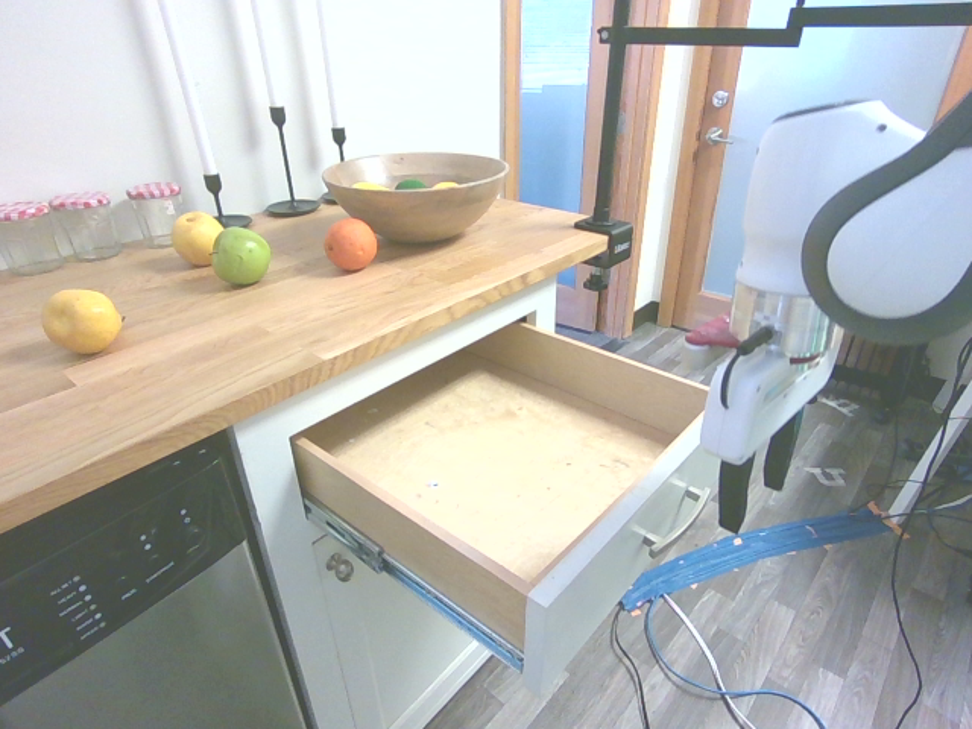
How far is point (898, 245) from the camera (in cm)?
30.8
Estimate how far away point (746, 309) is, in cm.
46.6
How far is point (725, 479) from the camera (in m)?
0.505
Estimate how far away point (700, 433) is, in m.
0.459
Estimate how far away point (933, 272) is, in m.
0.303
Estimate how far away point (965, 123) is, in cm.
28.9
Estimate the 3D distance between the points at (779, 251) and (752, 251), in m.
0.024
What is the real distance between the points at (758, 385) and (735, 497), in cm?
12.5
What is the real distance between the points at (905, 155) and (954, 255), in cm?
5.8
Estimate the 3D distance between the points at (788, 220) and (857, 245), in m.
0.108
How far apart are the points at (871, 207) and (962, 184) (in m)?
0.038
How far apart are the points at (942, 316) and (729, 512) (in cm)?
25.7
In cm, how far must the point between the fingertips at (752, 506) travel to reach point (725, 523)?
4.8
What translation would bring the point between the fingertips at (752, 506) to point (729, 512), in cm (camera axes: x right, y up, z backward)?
-3.7, 0.4, 3.9
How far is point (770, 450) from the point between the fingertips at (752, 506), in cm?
5.8
